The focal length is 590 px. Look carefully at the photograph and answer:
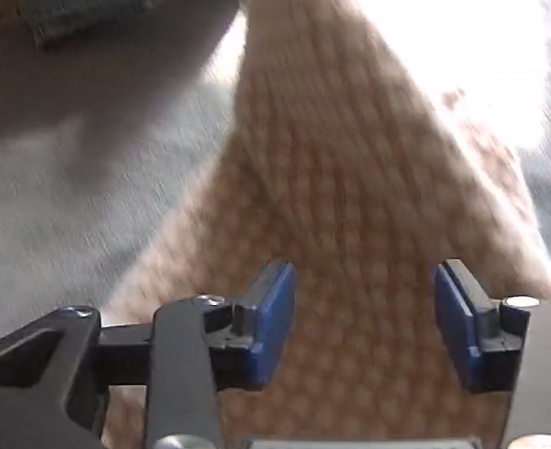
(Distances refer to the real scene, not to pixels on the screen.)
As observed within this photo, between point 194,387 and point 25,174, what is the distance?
35.3 centimetres

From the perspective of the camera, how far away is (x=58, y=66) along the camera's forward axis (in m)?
0.469

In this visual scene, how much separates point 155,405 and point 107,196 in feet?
1.028

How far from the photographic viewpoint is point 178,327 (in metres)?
0.096

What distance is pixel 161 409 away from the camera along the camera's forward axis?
7.3 centimetres

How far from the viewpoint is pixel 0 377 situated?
80 mm

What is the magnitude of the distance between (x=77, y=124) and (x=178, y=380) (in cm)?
37.4

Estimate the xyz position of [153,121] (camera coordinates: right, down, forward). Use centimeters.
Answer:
(-8.6, -7.0, 41.7)

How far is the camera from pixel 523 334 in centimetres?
9.3

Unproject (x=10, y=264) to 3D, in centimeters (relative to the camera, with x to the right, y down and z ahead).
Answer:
(-15.9, 2.7, 34.0)

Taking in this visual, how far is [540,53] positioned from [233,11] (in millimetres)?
264

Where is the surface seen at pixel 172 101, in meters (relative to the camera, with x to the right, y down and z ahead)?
(-0.075, -0.087, 0.430)

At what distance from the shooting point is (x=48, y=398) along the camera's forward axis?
0.233ft

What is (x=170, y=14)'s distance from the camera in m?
0.506

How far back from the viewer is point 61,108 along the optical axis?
43.3 cm

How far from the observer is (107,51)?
18.81 inches
